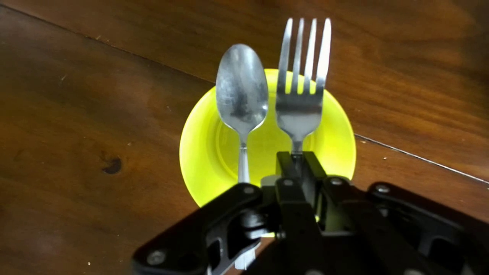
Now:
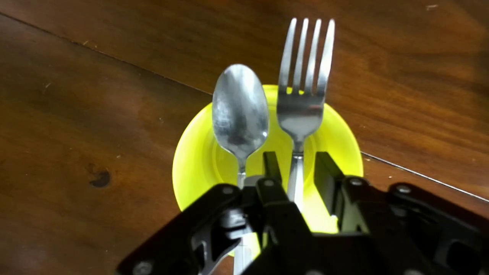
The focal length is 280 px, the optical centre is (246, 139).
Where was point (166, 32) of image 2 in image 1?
[173, 26]
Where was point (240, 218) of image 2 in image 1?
moved
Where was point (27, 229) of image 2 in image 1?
[43, 215]
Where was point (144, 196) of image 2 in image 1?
[154, 182]
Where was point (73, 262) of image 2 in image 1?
[86, 247]
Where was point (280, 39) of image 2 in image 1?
[279, 30]
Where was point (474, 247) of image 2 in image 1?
on the gripper
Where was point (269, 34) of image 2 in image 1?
[268, 25]
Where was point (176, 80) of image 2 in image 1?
[182, 70]
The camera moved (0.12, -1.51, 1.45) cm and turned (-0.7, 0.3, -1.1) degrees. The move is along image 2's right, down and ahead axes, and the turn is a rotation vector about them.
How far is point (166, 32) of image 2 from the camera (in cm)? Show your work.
Match in image 1: (173, 26)
Lens distortion: small
Corrected for the turn = (173, 26) rotated by (0.7, -0.3, 1.1) degrees = (173, 20)
Disparity in y = 20 - 32 = -12 px
Pixels from centre = 20 - 139 = -119 px
Depth = (focal length · move down - pixels from centre · move ahead) / disparity = (280 · (-1.51) - (-119) · 1.45) / (-12) = (-422.8 - (-172.55)) / (-12) = -250.25 / (-12) = 20.9 cm
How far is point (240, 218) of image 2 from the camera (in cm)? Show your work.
Match in image 1: it moved, so can't triangulate
Estimated depth ≈ 11.9 cm
